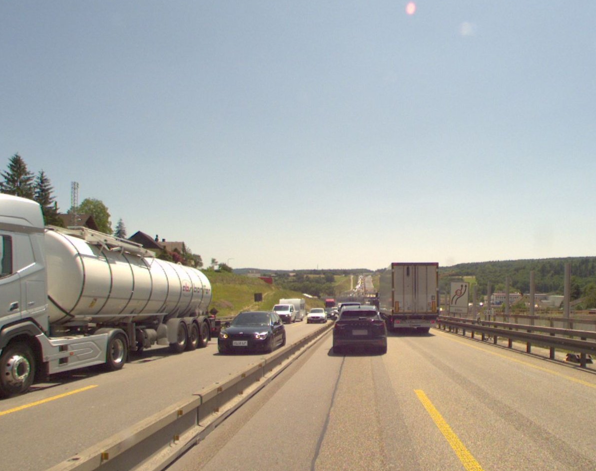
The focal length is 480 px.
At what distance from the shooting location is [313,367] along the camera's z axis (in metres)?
12.0

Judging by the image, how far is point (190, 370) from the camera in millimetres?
12029

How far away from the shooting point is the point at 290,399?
25.6 ft

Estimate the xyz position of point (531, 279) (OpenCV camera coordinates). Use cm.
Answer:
(1433, 258, 2809)

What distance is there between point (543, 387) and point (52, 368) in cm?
949

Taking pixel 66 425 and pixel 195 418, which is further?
pixel 66 425

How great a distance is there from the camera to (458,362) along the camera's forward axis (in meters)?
12.6

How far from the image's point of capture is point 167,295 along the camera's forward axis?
1647 cm

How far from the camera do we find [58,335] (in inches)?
407

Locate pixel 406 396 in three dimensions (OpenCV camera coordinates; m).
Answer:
(1.84, 2.65, 7.70)

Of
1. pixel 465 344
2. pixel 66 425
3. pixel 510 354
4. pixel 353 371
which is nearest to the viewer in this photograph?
pixel 66 425

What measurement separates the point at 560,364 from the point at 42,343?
11.9 m

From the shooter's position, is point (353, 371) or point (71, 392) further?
point (353, 371)

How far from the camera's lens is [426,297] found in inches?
1011

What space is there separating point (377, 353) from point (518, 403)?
28.4 feet

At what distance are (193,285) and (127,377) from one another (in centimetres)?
801

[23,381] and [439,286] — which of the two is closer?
[23,381]

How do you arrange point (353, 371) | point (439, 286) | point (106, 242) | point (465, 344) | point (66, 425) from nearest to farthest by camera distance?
point (66, 425) → point (353, 371) → point (106, 242) → point (465, 344) → point (439, 286)

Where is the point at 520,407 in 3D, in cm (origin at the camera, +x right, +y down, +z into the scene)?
(335, 252, 667)

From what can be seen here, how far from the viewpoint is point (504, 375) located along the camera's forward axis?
9935mm

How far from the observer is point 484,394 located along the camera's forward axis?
25.7ft

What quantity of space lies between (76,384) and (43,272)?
235cm

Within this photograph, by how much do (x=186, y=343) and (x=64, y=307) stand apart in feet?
23.8
